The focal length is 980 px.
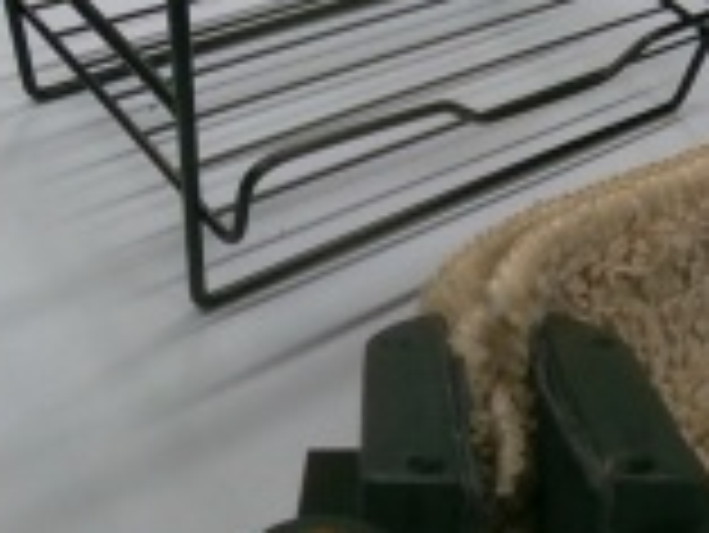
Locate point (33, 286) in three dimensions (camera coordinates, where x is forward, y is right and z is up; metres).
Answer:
(0.265, -0.085, -0.006)

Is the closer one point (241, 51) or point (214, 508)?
point (214, 508)

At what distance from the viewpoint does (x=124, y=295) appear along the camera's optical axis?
0.266 m

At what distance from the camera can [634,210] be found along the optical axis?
0.109m

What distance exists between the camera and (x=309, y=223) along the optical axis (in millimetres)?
294

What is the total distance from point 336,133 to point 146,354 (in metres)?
0.110

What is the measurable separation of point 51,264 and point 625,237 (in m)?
0.199

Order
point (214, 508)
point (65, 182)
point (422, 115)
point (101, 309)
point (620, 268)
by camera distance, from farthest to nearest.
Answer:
point (422, 115)
point (65, 182)
point (101, 309)
point (214, 508)
point (620, 268)

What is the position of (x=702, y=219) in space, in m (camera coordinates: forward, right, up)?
(0.114, 0.041, 0.005)

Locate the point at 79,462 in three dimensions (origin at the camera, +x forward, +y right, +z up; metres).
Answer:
(0.228, -0.064, -0.046)

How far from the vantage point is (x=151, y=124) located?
0.319 meters

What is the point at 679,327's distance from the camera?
113 mm

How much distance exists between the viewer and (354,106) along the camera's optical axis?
0.338 m

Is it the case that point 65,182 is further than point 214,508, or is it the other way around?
point 65,182

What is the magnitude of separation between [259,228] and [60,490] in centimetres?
10.0

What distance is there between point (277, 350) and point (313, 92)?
11.6cm

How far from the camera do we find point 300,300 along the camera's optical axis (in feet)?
0.889

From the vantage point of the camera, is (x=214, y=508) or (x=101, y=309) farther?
(x=101, y=309)

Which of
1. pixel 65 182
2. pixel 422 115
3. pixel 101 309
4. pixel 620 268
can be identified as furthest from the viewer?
pixel 422 115

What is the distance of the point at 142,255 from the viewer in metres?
0.277

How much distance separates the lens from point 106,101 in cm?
30.3

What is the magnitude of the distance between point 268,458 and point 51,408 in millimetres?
54

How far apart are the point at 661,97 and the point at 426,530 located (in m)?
0.318
